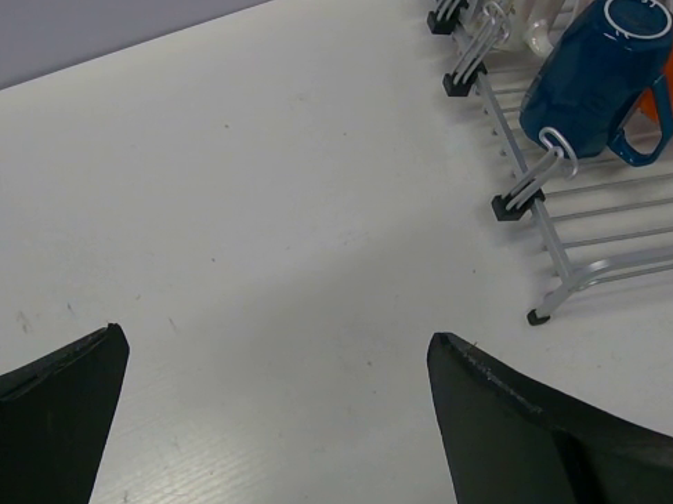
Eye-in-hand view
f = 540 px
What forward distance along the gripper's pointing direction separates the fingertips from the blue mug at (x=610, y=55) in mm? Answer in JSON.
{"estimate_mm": 288}
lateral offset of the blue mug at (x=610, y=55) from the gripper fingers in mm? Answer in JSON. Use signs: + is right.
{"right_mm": 227}
